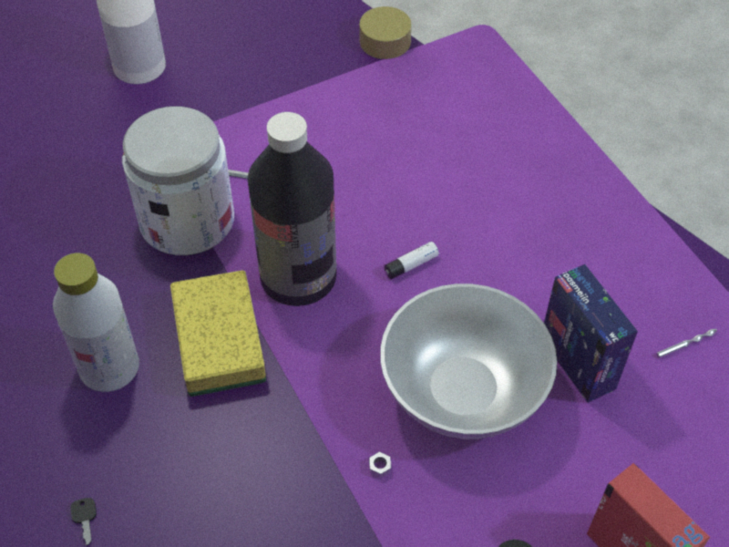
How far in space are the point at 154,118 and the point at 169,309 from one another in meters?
0.166

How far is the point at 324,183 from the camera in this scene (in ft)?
2.815

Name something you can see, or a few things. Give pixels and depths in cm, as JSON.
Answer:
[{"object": "battery", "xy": [411, 260], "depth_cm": 97.1}, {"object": "box", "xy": [588, 333], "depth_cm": 85.0}]

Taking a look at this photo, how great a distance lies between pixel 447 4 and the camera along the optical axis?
2228 millimetres

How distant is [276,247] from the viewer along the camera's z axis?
893mm

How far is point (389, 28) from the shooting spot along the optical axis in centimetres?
113.3

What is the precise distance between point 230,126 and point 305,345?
271mm

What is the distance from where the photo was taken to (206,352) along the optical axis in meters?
0.896

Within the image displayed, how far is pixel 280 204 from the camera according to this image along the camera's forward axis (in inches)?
33.44

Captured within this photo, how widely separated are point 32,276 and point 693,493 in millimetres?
594

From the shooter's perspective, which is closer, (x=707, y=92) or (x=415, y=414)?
(x=415, y=414)

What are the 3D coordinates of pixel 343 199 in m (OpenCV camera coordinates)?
(-0.020, -0.070, 1.030)

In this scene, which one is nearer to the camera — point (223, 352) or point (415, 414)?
point (415, 414)

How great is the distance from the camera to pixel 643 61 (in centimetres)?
212.9

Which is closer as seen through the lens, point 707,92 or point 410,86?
point 410,86

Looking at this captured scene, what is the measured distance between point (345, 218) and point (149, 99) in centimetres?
25.4

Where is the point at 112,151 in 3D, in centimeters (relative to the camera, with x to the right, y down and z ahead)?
(-24.6, -11.9, 106.6)

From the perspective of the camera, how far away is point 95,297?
823 mm
